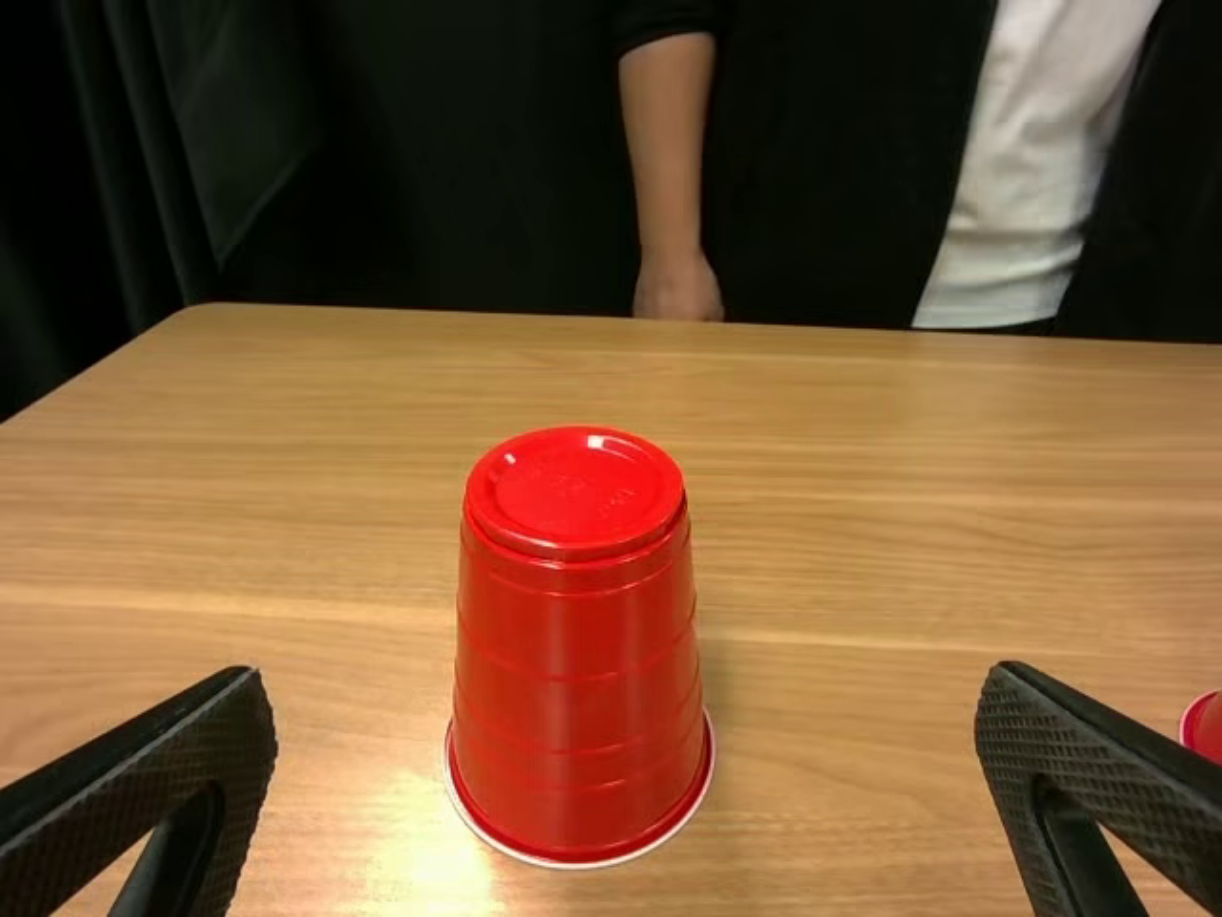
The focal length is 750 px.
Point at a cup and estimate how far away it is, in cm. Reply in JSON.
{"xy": [579, 740], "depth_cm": 20.5}
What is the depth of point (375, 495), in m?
0.40
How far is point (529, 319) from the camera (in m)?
0.61
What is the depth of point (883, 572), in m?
0.35
